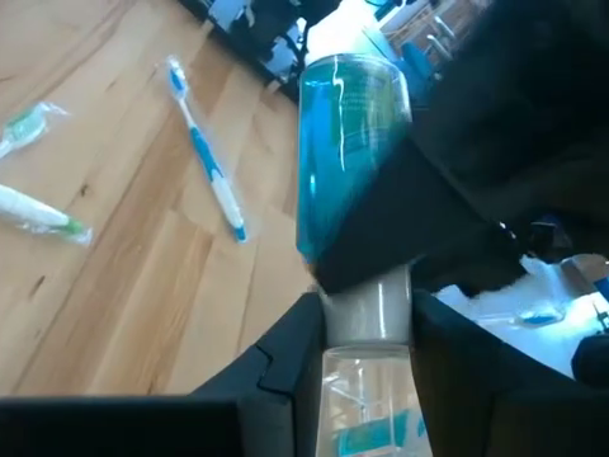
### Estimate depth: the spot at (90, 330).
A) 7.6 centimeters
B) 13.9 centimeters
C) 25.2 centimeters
C) 25.2 centimeters

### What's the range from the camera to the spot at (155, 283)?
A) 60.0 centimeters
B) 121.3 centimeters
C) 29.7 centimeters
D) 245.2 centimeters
C) 29.7 centimeters

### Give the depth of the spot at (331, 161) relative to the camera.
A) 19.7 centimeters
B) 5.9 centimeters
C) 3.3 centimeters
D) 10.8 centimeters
D) 10.8 centimeters

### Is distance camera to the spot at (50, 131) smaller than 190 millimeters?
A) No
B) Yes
A) No

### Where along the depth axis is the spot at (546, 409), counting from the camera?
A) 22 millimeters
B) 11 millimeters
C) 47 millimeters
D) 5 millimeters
C) 47 millimeters

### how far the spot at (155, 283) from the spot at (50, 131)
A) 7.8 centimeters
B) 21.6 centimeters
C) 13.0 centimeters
C) 13.0 centimeters

